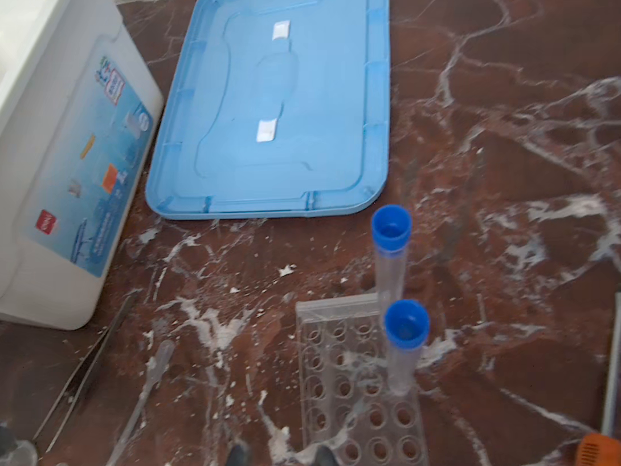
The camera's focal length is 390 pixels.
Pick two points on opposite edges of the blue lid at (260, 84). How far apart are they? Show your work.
True span ≈ 25.1 cm
Opposite edges: (171, 86), (389, 82)
Span in the image = √((389 − 171)² + (86 − 82)²) = 218 px
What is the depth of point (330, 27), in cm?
44.1
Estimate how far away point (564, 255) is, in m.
0.285
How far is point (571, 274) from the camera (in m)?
0.279
